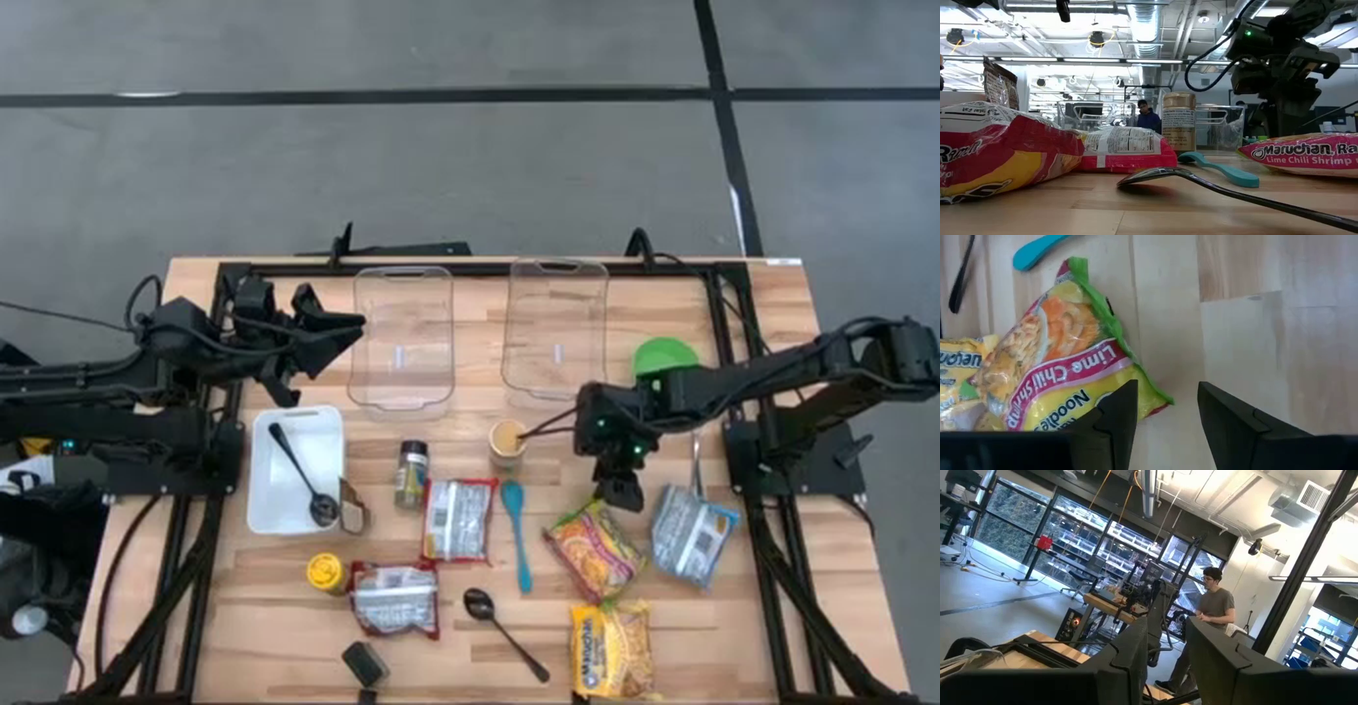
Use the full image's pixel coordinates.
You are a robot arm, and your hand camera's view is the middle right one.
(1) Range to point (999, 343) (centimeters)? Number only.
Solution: 15.4
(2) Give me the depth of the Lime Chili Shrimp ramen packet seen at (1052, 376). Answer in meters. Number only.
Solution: 0.131
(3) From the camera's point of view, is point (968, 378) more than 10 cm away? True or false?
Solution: True
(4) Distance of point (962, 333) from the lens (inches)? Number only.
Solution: 9.7
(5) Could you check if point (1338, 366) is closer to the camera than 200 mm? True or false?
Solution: True
